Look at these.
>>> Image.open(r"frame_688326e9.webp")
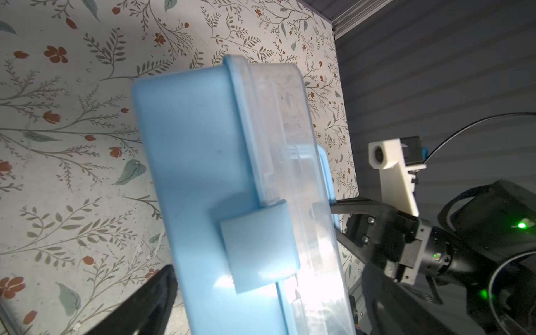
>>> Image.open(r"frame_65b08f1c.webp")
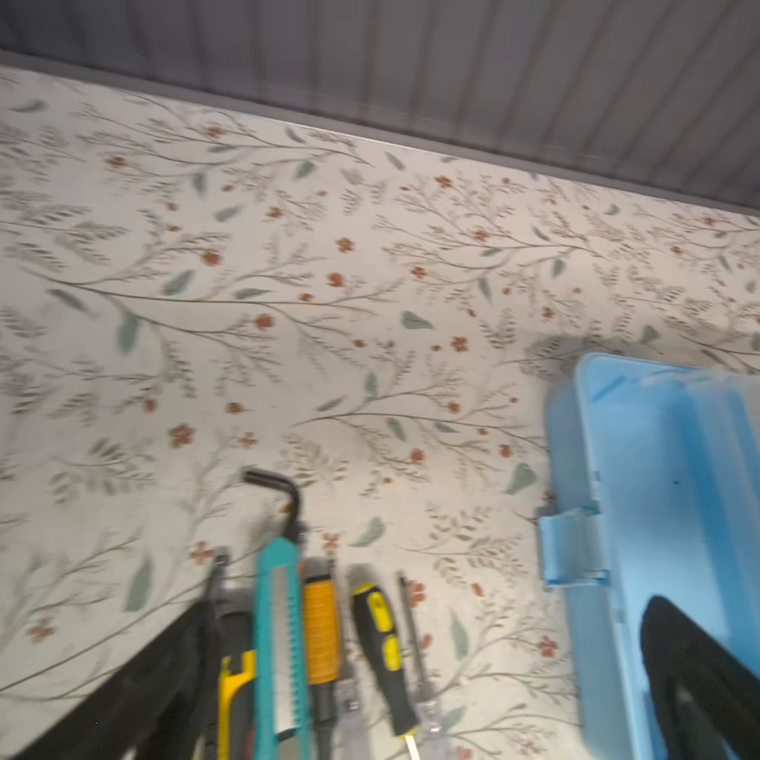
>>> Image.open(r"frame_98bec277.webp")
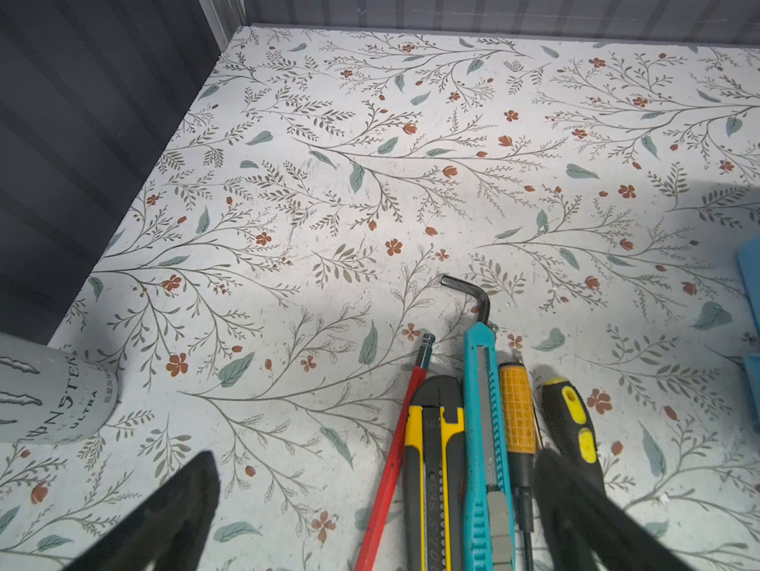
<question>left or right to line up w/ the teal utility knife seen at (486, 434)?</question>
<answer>Right</answer>
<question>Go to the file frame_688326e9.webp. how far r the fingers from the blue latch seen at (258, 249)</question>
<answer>2.0 centimeters</answer>
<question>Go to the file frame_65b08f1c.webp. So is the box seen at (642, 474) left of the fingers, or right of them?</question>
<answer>Right</answer>
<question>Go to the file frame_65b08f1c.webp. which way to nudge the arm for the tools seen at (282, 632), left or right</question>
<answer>Left</answer>
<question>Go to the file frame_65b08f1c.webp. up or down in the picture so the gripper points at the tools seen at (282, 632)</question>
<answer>Down</answer>
